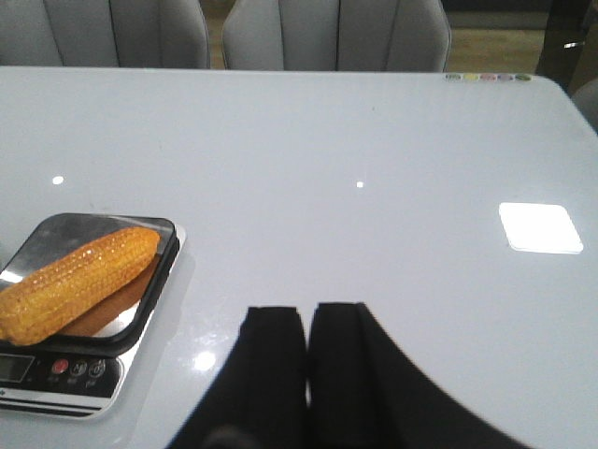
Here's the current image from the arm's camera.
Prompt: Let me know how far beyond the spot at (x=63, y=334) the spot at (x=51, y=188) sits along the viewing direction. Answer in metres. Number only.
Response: 0.211

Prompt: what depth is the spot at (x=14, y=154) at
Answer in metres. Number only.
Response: 0.629

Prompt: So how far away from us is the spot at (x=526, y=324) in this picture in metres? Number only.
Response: 0.397

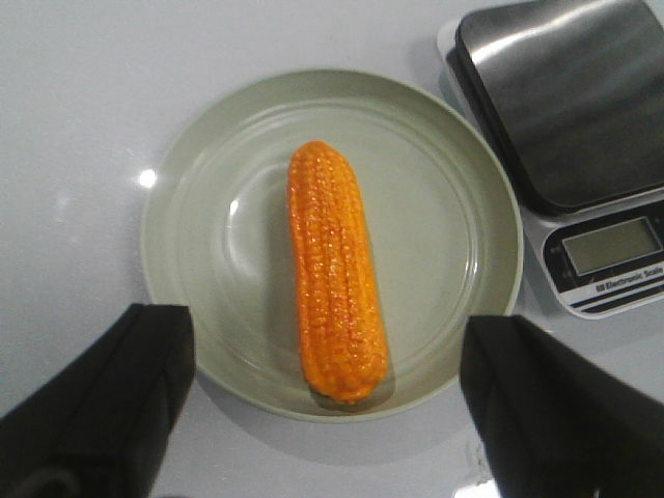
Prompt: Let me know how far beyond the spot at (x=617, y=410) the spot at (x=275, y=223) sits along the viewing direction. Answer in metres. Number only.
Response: 0.213

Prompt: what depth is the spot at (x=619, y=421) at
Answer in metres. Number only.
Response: 0.071

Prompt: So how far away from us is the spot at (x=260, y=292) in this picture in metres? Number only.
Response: 0.272

